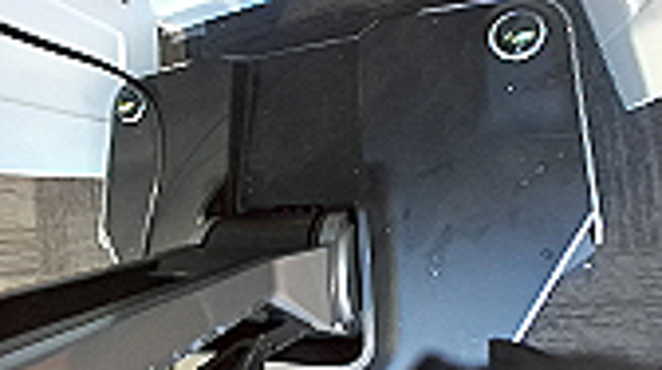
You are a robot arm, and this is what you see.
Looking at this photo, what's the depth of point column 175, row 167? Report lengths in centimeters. ~51.2 cm
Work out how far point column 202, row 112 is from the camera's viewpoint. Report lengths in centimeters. ~51.1 cm
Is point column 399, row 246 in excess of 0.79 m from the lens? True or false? false
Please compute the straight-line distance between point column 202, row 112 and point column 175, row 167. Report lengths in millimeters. ~92 mm
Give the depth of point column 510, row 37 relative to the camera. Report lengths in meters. ~0.366 m
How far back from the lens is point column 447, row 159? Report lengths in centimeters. ~38.9 cm
